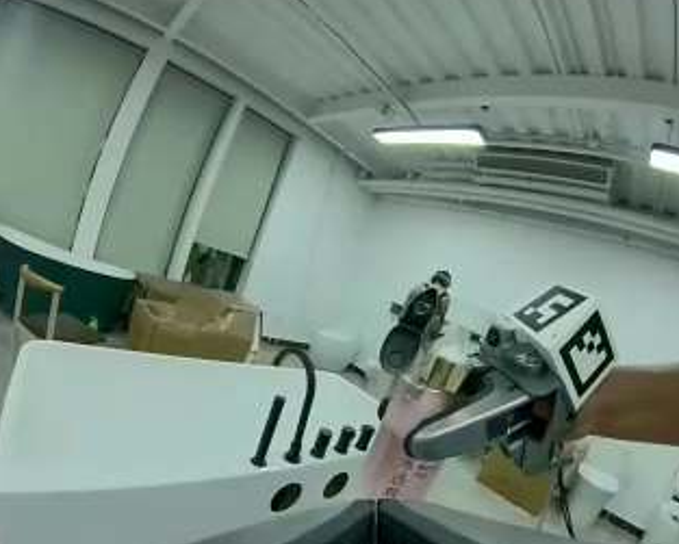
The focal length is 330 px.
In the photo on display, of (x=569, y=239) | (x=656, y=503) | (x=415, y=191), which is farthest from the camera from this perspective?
(x=415, y=191)

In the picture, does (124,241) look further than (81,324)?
Yes

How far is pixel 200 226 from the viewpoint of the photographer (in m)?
3.85

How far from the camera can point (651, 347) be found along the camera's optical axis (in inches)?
91.76

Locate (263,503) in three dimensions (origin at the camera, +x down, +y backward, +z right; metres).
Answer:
(0.644, -0.771, -0.234)

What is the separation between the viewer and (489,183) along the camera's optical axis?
3.58 m

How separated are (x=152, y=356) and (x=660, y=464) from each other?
3825mm

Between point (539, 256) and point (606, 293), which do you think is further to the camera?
point (539, 256)

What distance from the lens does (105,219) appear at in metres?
3.17

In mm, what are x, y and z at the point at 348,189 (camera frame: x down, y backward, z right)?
(-1244, -4991, 120)

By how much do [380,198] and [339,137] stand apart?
1.23m

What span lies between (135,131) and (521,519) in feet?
16.86

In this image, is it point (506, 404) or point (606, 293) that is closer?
point (506, 404)

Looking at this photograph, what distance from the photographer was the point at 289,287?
182.07 inches

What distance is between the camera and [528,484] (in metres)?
2.03

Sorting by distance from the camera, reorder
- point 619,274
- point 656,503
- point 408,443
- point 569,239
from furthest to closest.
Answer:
point 569,239, point 619,274, point 656,503, point 408,443

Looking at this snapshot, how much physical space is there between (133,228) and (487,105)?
360.9cm

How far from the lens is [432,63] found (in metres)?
2.61

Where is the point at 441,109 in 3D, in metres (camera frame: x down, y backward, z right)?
(-1.648, -3.109, 0.962)

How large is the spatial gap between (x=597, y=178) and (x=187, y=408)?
347.3 cm

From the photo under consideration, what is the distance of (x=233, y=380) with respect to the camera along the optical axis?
1313 millimetres

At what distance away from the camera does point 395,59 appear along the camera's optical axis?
2738 mm

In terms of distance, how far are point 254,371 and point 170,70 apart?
11.803ft
